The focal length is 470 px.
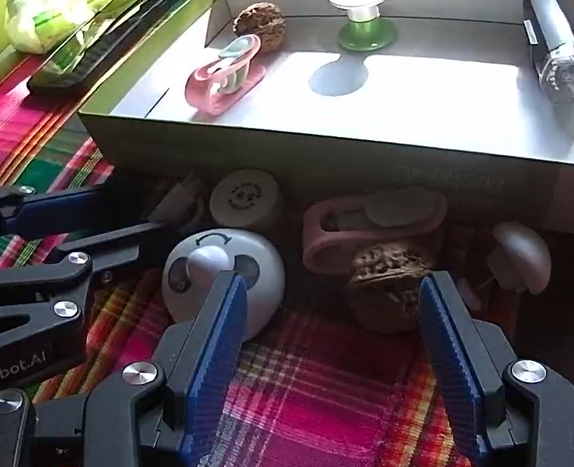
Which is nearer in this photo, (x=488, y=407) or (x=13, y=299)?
(x=488, y=407)

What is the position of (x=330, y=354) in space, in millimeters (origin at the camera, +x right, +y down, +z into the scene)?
(14, 39, 147)

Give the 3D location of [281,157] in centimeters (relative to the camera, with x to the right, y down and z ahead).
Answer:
(-0.2, -2.7, 16.7)

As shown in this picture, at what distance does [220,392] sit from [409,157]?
92mm

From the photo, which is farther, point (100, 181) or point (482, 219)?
point (100, 181)

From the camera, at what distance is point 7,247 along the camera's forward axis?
0.217 m

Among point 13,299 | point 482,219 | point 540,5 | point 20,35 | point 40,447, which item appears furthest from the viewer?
point 20,35

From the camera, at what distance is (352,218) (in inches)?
5.96

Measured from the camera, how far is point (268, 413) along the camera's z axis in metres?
0.140

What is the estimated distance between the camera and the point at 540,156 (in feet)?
0.549

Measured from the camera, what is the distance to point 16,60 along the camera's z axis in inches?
14.81

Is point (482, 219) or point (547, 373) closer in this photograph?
point (547, 373)

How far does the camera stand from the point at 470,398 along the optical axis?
2.97 inches

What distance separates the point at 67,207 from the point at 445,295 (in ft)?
0.500

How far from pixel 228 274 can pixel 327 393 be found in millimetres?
53

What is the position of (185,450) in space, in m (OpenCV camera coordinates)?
(-0.017, 0.037, 0.071)

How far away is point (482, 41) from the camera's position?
8.57 inches

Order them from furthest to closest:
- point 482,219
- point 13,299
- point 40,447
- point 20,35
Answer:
1. point 20,35
2. point 482,219
3. point 13,299
4. point 40,447

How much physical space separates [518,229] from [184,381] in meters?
0.103

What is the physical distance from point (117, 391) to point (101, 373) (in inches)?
3.77

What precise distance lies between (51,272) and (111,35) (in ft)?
0.822

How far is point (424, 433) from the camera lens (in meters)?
0.124

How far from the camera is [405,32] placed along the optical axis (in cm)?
23.7
